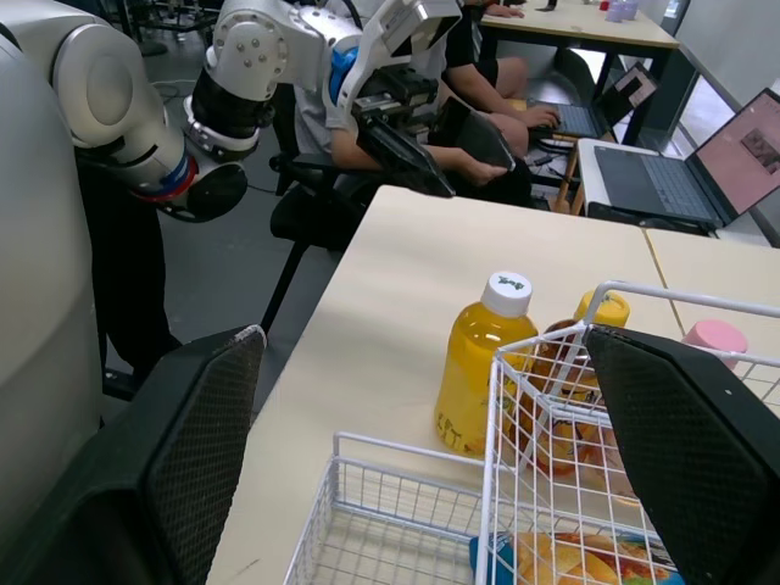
Operator: In the robot's view, is the white bottle cap seen at (507, 289) narrower than 70 millimeters? Return a boolean.
Robot: True
Operator: The yellow-capped bottle seen at (496, 322) needs to end up where the white bottle cap seen at (507, 289) is; how far left/right, up/down and forward/back should it go by the camera's axes?
Robot: Right: 5 millimeters; up: 21 millimeters; back: 10 millimeters.
